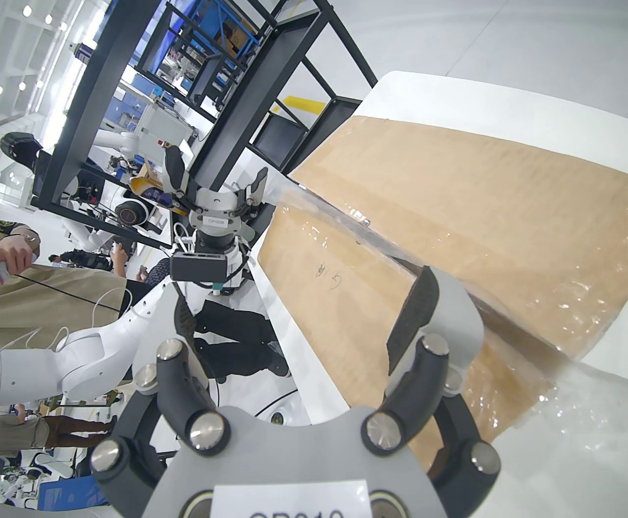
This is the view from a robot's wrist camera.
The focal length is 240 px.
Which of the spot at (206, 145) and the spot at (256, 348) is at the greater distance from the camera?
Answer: The spot at (256, 348)
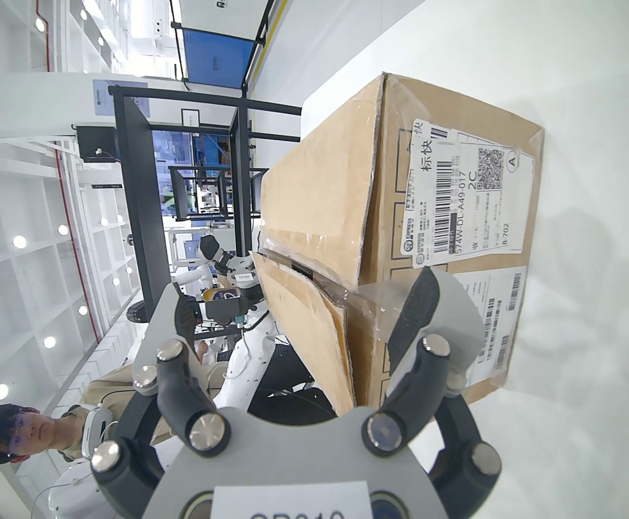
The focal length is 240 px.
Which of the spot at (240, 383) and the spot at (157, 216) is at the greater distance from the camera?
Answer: The spot at (157, 216)
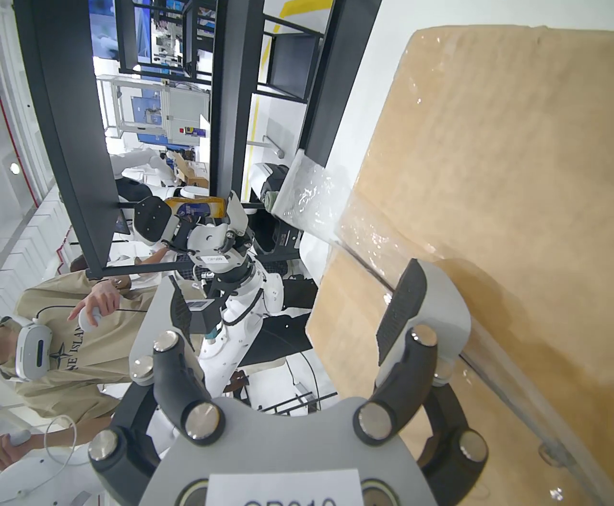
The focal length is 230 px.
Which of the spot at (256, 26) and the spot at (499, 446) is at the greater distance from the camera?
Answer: The spot at (256, 26)
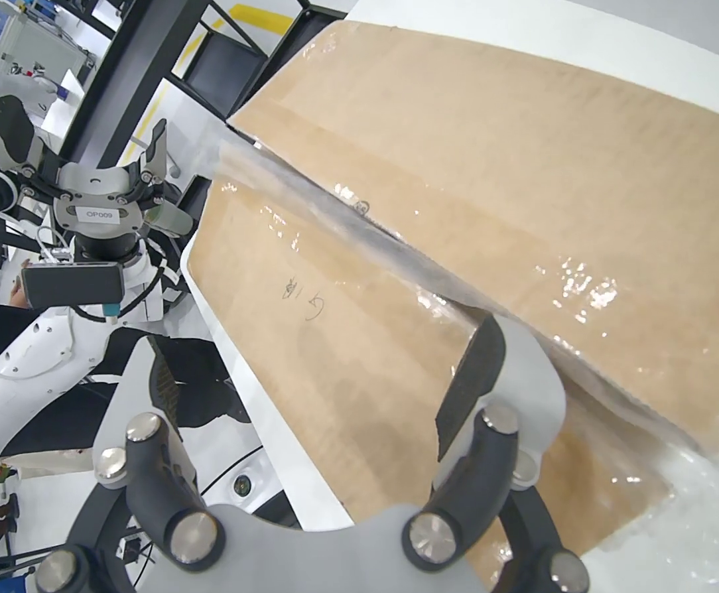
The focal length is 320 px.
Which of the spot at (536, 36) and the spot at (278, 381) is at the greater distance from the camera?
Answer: The spot at (536, 36)
